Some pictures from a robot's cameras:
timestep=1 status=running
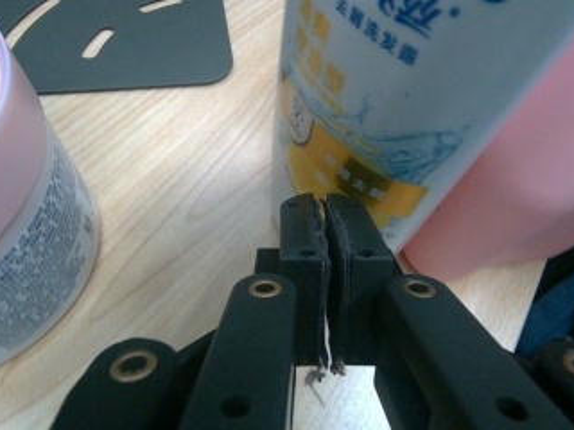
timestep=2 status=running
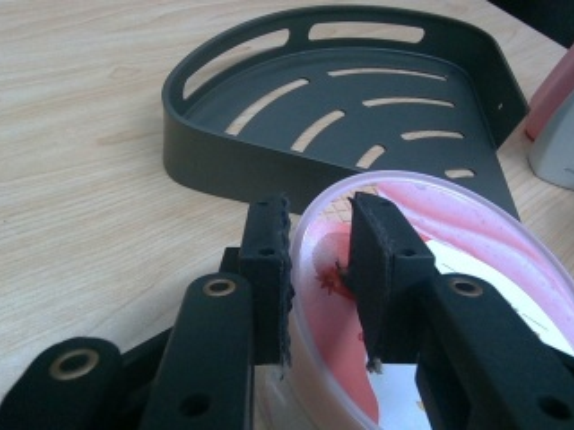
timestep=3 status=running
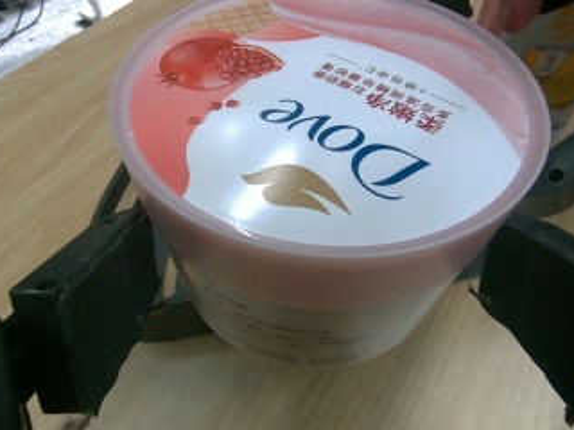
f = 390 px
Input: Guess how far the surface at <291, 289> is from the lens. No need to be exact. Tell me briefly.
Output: 6 cm.
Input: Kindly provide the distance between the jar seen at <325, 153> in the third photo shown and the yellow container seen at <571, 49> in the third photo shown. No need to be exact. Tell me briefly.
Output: My estimate is 21 cm.
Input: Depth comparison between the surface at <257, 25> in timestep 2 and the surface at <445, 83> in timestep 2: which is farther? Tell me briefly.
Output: Probably the surface at <445, 83> in timestep 2.
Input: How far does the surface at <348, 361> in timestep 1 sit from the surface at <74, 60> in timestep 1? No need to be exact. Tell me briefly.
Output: approx 19 cm
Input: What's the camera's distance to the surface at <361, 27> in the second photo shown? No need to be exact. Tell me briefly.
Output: 37 cm, roughly.
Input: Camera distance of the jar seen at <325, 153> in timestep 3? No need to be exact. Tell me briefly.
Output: About 7 cm.
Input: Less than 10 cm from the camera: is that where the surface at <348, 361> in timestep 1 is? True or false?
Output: true
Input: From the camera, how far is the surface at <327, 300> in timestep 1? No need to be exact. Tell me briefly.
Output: Its depth is about 9 cm.
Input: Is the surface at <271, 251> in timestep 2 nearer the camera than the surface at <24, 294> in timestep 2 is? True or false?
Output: true
